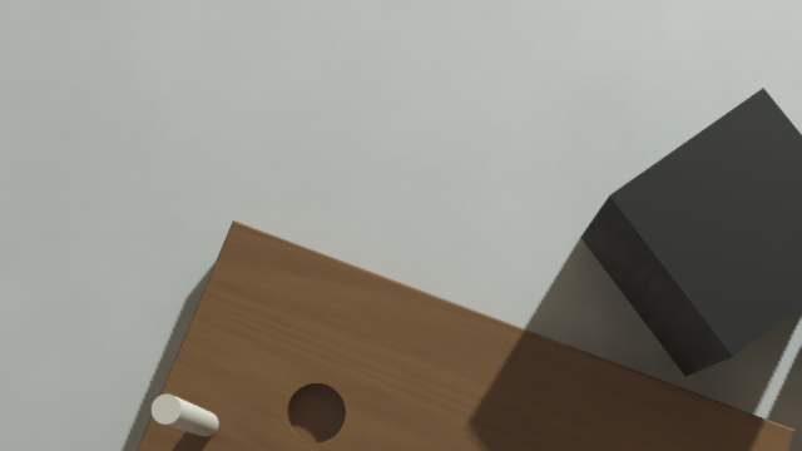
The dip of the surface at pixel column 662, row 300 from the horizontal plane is 90°.
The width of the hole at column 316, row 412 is 1.3 cm.
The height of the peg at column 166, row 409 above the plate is 4.7 cm.
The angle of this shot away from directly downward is 13°.
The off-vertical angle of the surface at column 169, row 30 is 90°.
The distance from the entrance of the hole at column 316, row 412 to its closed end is 0.6 cm.
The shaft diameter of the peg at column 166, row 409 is 0.6 cm.
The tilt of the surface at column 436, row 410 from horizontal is 0°.
